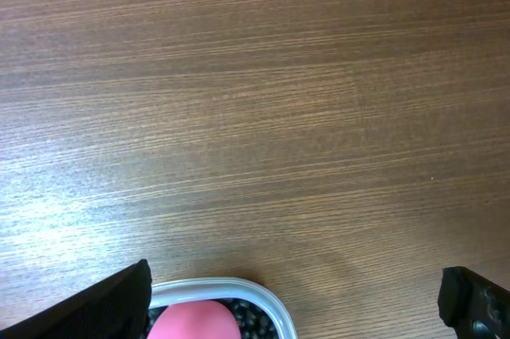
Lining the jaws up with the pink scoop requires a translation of 2.6 inches left and 4.1 inches down.
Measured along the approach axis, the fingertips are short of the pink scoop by 2.8 inches.
